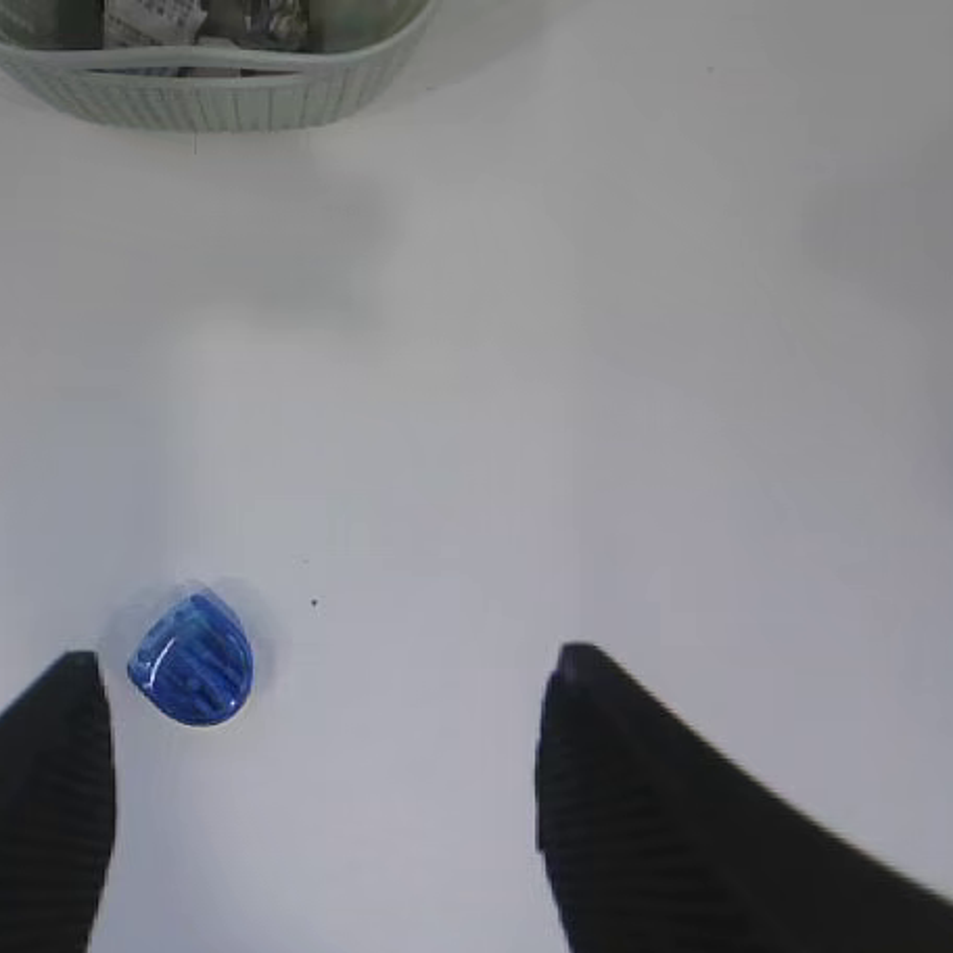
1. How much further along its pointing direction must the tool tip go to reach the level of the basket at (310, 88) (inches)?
8.6in.
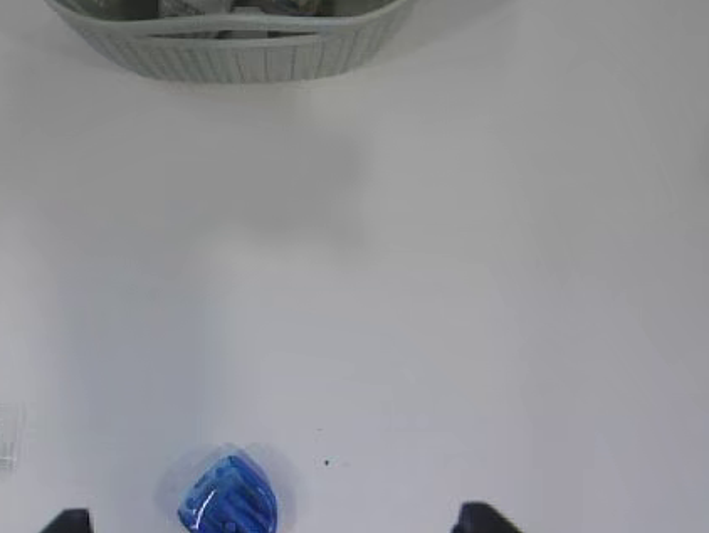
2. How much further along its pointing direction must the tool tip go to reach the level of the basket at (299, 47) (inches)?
8.5in.
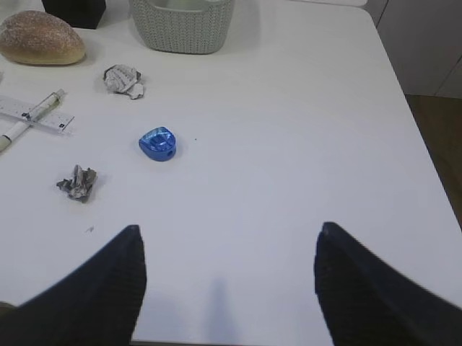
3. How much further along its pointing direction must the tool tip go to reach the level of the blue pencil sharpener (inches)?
11.0in.
